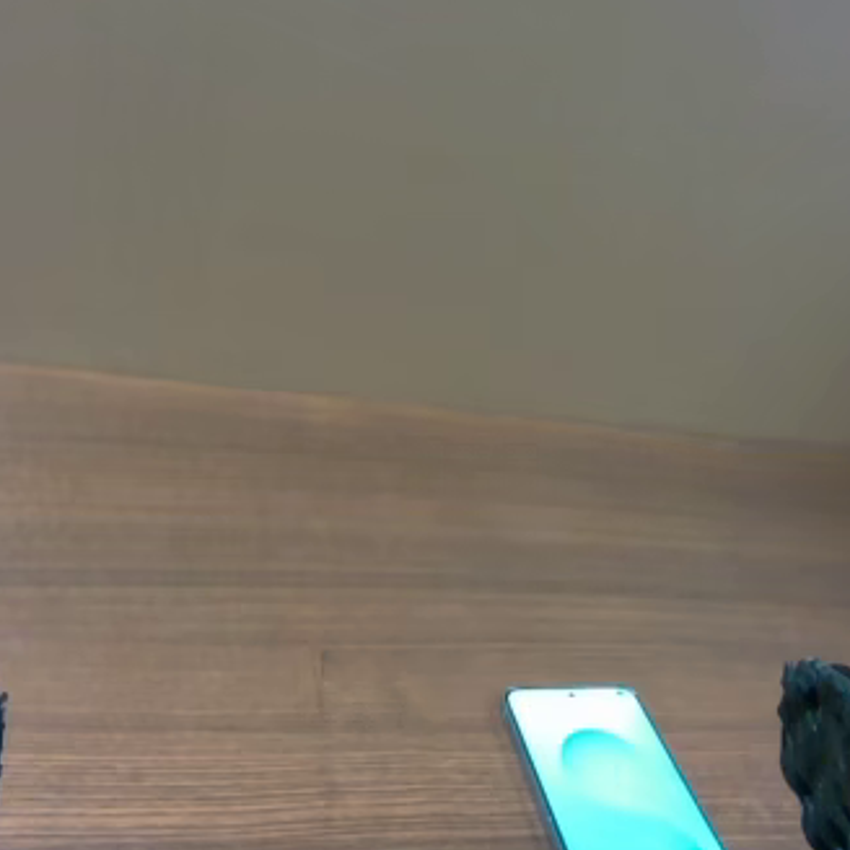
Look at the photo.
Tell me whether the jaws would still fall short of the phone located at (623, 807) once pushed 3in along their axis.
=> yep
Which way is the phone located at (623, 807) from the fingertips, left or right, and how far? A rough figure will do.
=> right by 9cm
